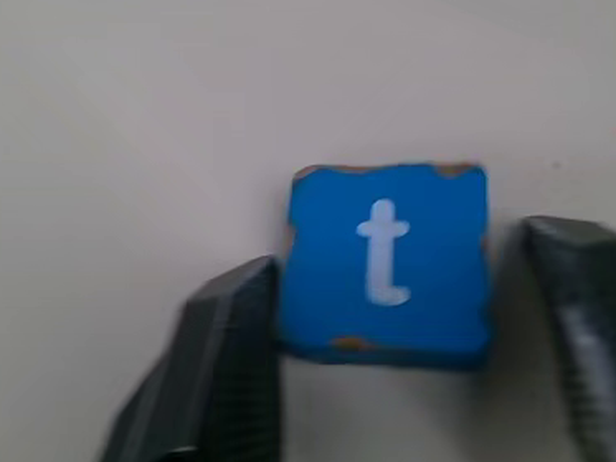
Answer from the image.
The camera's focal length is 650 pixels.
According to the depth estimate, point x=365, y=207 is 0.10 m from the camera.
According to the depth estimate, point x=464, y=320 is 0.09 m from the camera.
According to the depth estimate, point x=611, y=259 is 0.08 m from the camera.
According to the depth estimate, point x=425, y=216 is 0.10 m from the camera.
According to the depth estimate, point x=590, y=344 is 0.07 m from the camera.
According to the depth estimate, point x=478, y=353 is 0.09 m from the camera.
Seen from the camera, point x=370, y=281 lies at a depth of 0.10 m.
